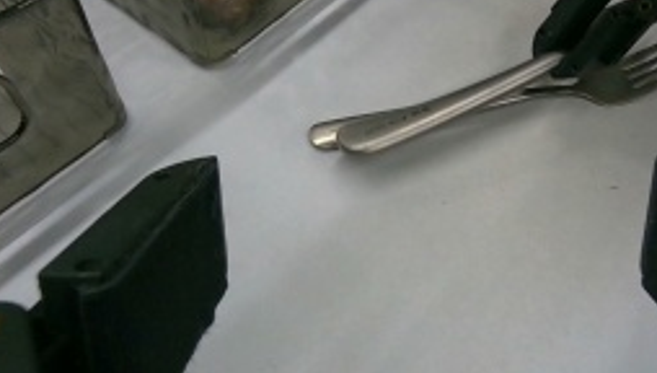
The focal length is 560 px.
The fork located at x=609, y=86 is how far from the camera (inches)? I'd estimate 10.1in.
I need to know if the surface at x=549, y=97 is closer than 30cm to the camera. Yes.
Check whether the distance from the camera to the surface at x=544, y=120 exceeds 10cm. Yes.
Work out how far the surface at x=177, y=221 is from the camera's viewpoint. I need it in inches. Around 3.3in.
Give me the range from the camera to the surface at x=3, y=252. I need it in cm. Roughly 21.5cm.
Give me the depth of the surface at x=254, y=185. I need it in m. Maybe 0.230m.
